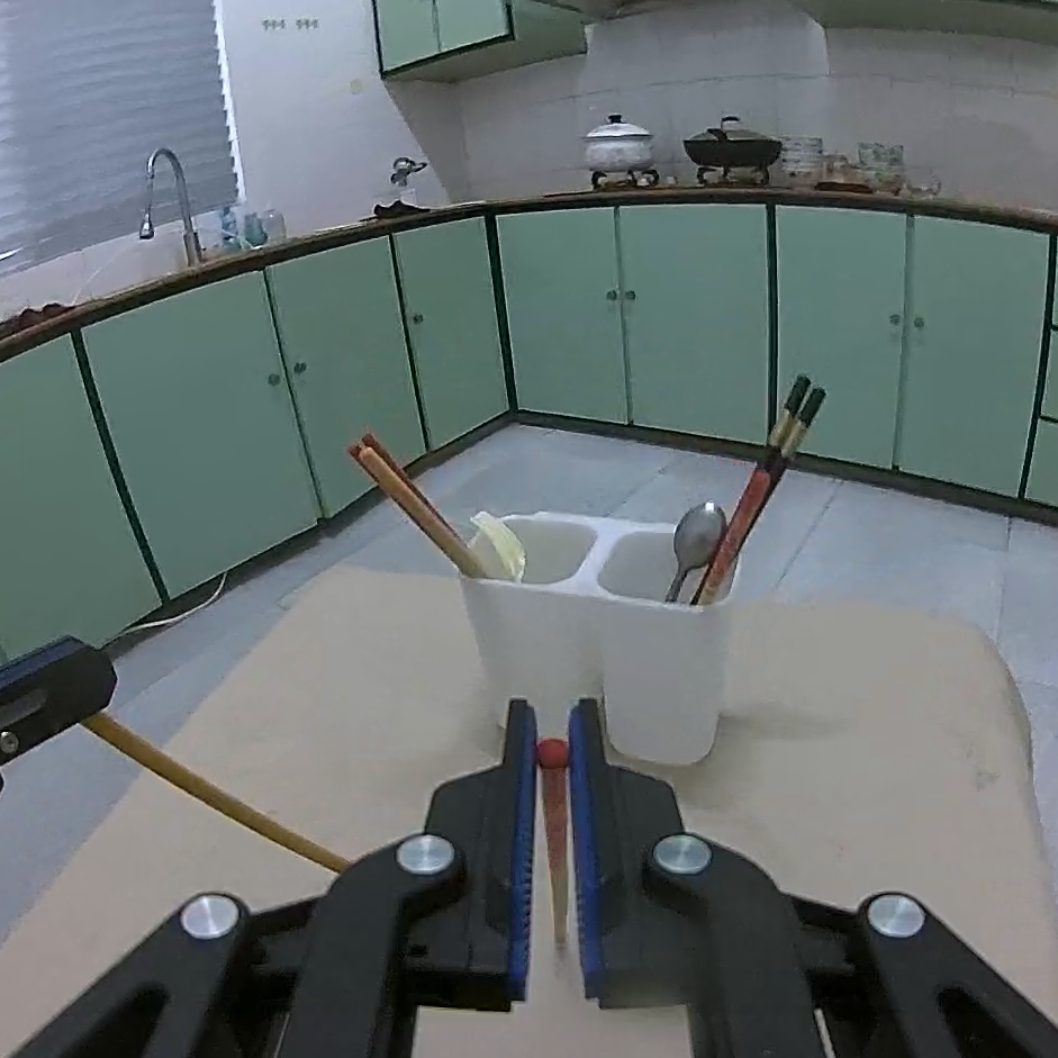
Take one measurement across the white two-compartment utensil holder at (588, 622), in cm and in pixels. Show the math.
Actual size: about 14.2 cm
Edges: (470, 621), (727, 650)
Size in pixels = sqrt((727 - 470)^2 + (650 - 621)^2) = 259 px
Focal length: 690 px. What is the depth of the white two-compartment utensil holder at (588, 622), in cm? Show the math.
Distance = focal length * actual size / size in pixels = 690 * 14.2 / 259 = 37.8 cm
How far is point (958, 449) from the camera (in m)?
1.547
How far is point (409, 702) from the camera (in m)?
0.463
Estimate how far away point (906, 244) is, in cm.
137.8
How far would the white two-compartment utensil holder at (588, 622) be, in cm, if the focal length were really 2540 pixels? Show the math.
Distance = focal length * actual size / size in pixels = 2540 * 14.2 / 259 = 139.3 cm
